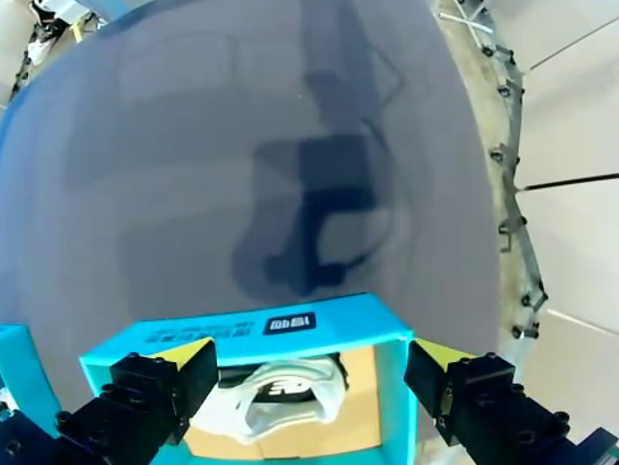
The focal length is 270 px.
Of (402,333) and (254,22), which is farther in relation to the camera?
(254,22)

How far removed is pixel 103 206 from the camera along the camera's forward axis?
340mm

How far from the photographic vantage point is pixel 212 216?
346mm

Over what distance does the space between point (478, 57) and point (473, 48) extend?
7.0 cm

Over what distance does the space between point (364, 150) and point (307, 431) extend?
0.441m

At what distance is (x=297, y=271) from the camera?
0.350 meters

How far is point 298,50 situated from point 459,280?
0.430 meters

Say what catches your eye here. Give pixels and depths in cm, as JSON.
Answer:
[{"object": "white shoe", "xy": [278, 398], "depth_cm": 29.7}]

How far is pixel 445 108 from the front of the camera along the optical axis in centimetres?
35.4

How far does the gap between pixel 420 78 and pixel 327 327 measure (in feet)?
1.279

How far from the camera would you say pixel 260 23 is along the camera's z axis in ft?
1.127

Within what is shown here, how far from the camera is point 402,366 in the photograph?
23.4cm

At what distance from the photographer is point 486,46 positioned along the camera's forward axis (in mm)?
1104

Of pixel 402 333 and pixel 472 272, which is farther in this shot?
pixel 472 272

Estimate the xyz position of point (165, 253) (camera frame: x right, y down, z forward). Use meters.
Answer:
(-0.206, 0.029, 0.345)

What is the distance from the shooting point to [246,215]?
34.8 centimetres

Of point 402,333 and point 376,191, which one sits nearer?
point 402,333

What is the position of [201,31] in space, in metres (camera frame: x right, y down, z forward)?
(-0.189, -0.350, 0.340)
